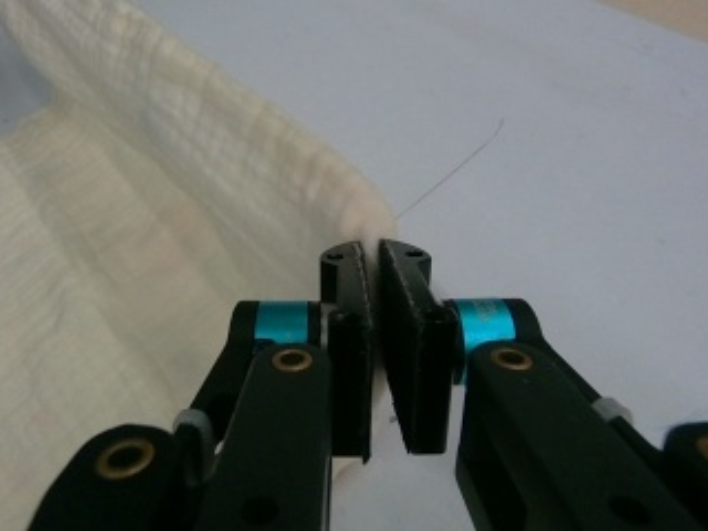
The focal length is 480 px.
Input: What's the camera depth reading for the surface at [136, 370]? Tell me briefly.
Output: About 7.5 inches from the camera.
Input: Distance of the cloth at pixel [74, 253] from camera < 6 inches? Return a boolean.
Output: False
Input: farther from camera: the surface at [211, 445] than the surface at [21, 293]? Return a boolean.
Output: False
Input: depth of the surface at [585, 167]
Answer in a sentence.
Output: That's 8.8 inches.
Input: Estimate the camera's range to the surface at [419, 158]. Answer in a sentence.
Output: I'd estimate 9.3 inches.
